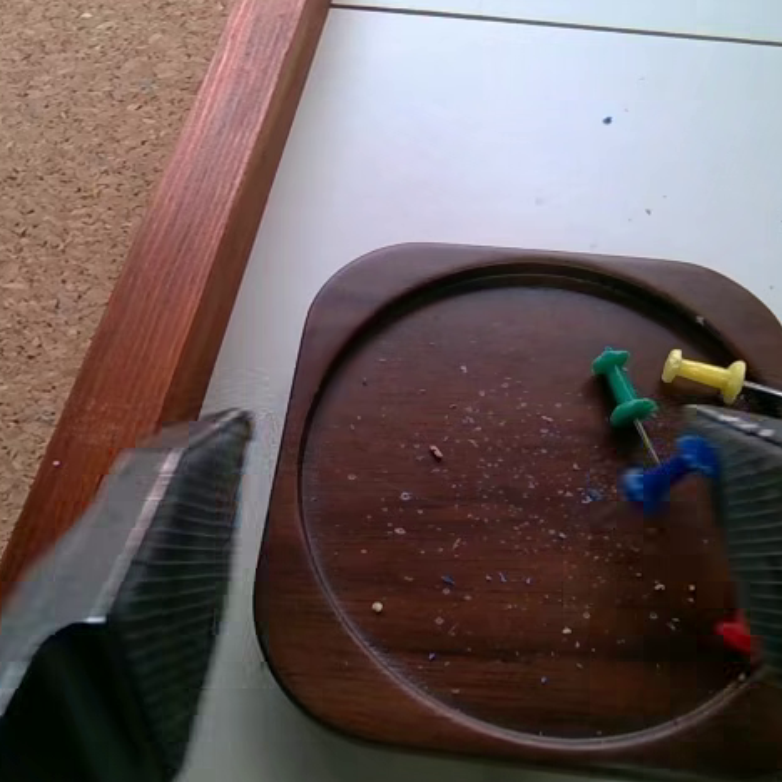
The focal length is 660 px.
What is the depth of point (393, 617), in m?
0.10
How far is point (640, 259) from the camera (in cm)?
12.6
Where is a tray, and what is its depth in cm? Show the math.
Location: (343, 497)
Edge pixels: (525, 763), (563, 255)
Apparent span = √((563 - 525)² + (763 - 255)²) = 509 px
True span ≈ 8.7 cm
Distance from the camera = focal length · true span / apparent span = 660 · 8.7 / 509 = 11.3 cm
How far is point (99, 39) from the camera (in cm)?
16.2
